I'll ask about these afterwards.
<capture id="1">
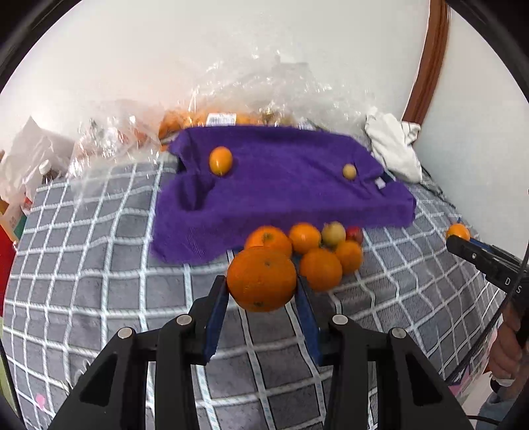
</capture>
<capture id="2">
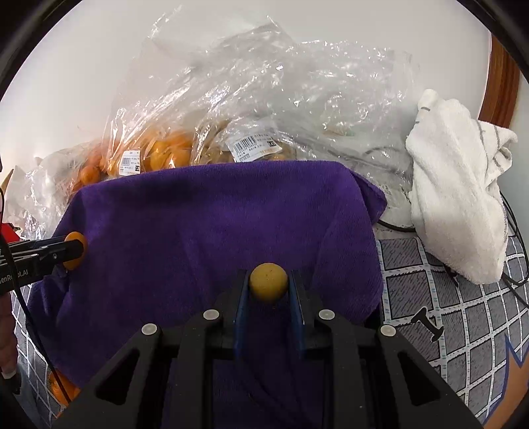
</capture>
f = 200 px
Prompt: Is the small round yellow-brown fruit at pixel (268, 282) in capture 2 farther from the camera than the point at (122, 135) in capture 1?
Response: No.

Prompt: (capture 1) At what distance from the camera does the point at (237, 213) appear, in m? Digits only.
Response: 0.180

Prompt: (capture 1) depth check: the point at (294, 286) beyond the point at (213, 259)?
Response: No.

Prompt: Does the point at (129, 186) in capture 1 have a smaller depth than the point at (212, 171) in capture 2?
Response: No.

